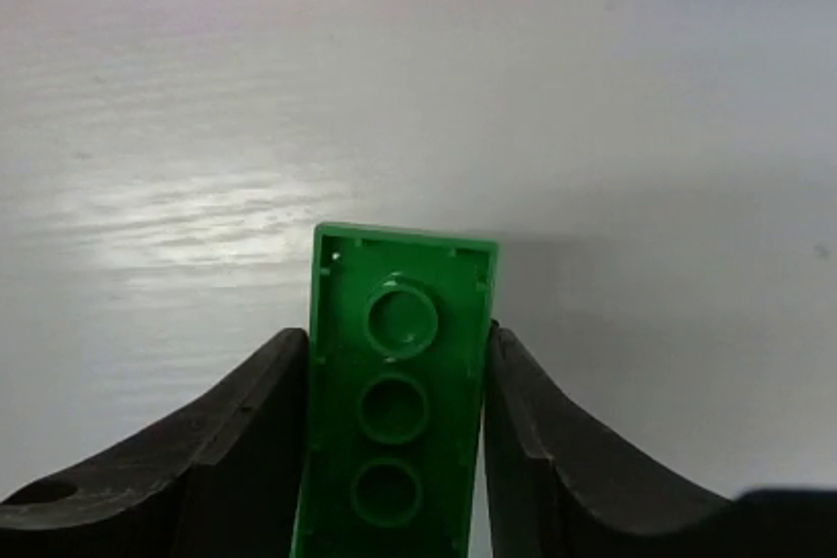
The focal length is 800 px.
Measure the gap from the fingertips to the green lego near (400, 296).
Approximately 2.0cm.
